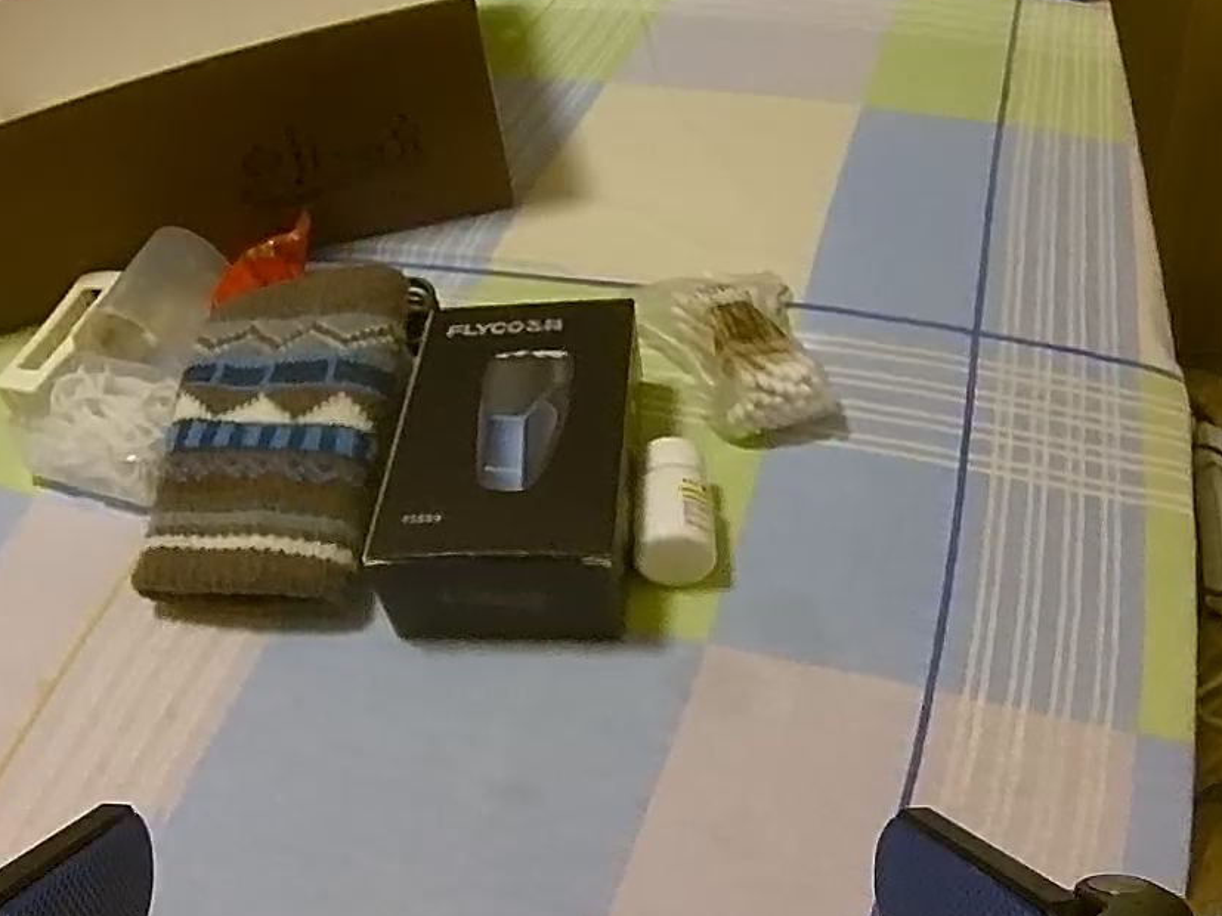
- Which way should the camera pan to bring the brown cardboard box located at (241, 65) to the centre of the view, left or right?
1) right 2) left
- 2
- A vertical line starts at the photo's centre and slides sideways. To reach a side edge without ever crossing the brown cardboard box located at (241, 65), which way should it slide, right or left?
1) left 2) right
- 2
